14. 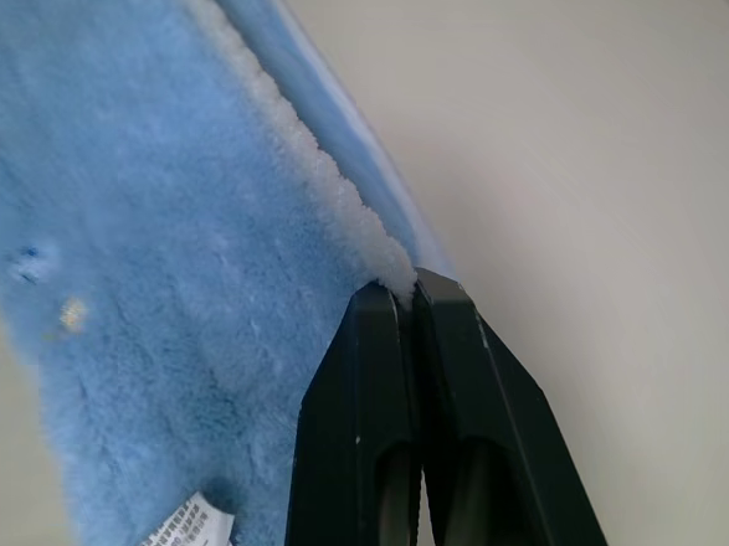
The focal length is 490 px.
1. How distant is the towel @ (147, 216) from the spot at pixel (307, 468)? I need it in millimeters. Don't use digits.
Ninety-two millimetres.
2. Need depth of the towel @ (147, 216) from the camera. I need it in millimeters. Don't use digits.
One hundred twenty-six millimetres.
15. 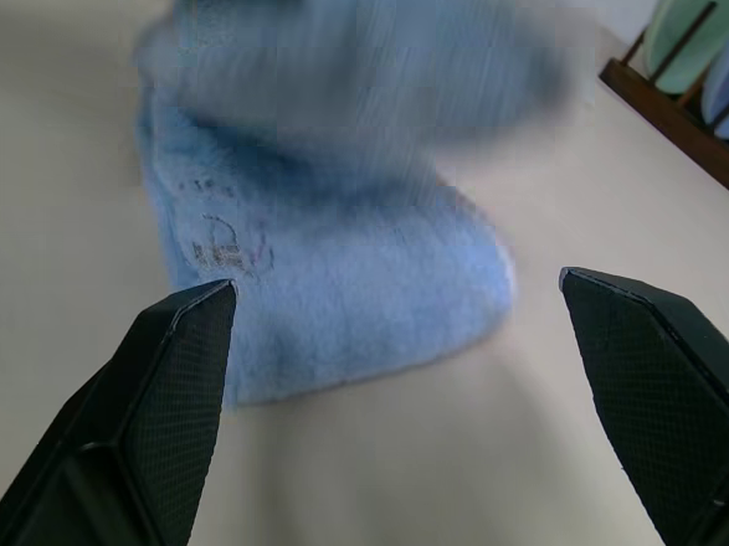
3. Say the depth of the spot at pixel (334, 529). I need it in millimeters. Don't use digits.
One hundred twenty-five millimetres.
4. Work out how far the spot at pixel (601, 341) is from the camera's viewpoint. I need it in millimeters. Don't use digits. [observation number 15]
Ninety millimetres.
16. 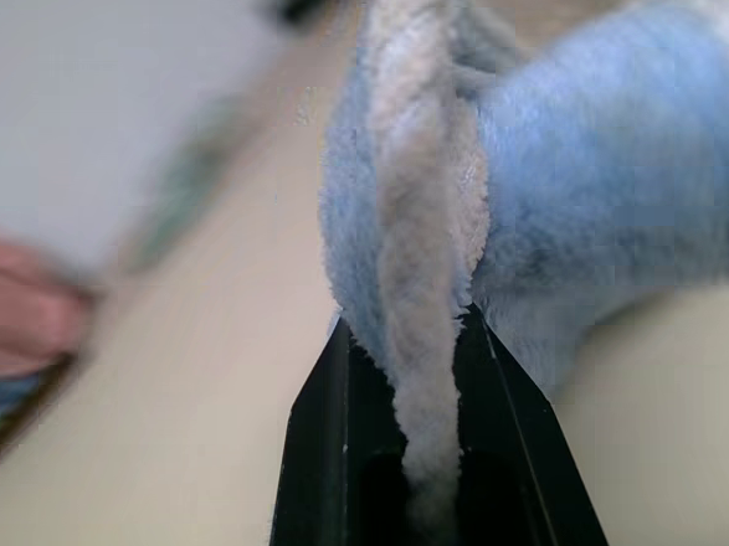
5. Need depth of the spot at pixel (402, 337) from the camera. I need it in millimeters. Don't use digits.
Sixty-four millimetres.
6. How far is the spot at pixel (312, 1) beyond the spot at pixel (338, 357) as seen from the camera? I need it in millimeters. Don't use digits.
Seven hundred thirty-four millimetres.
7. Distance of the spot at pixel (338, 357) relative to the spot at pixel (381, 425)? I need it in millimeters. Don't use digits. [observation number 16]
Eleven millimetres.
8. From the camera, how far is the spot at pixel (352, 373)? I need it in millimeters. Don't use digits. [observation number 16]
Sixty-six millimetres.
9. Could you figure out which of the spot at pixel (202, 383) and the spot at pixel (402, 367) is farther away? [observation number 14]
The spot at pixel (202, 383).
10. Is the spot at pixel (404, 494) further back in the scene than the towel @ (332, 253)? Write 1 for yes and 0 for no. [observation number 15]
0
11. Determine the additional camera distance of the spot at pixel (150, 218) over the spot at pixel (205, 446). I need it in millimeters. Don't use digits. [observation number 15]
Ninety millimetres.
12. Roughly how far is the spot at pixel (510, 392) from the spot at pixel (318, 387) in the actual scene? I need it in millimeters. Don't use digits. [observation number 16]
Twenty-five millimetres.
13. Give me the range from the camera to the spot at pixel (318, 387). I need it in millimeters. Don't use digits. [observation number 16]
Sixty-five millimetres.
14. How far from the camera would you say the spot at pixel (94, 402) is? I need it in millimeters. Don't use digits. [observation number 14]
One hundred thirteen millimetres.
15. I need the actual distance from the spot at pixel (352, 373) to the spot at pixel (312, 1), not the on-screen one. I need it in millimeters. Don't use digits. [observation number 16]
Eight hundred seventy-six millimetres.
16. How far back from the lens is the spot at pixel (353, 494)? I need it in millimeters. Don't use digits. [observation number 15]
One hundred thirty-two millimetres.
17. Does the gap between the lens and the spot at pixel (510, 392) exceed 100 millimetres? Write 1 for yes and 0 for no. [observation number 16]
0
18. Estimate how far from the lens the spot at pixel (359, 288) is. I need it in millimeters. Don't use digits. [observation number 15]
One hundred sixty-five millimetres.
